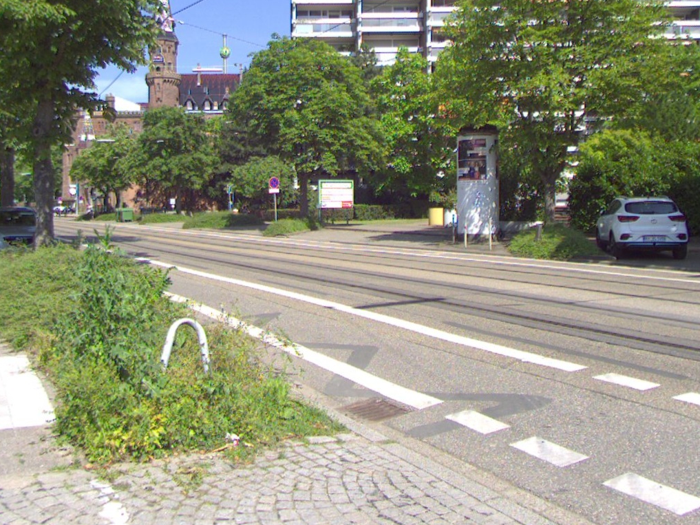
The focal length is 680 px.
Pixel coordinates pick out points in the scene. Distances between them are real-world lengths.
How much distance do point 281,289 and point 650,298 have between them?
5680mm

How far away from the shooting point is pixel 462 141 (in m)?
25.6

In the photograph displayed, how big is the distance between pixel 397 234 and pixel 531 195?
644cm

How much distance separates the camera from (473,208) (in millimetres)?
25617

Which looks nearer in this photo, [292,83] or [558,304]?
[558,304]

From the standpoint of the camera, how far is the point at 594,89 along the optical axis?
22560 mm

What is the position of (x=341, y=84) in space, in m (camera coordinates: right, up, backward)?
(-0.47, 9.41, -37.01)

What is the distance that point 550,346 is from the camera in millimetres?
7278

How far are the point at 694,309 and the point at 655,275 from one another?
15.7 ft

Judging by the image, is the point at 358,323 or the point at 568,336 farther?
the point at 358,323

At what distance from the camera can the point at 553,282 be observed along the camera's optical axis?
40.3ft

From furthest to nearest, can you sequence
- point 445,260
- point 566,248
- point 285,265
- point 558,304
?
point 566,248
point 445,260
point 285,265
point 558,304

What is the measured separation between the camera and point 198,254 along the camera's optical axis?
19.4 metres

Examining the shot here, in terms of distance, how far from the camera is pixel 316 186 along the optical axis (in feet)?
159

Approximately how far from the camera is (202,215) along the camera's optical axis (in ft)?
156

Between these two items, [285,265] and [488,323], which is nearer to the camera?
[488,323]

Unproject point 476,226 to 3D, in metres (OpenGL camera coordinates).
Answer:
(4.68, 1.33, -25.69)

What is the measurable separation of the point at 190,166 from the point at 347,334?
56.1 metres

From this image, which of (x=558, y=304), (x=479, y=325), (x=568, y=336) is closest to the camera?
(x=568, y=336)

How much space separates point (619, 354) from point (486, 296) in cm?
380

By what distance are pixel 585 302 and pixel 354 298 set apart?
334cm

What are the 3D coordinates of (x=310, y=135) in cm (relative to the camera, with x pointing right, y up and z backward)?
(-218, 676, -3707)

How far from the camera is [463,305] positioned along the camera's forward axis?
379 inches
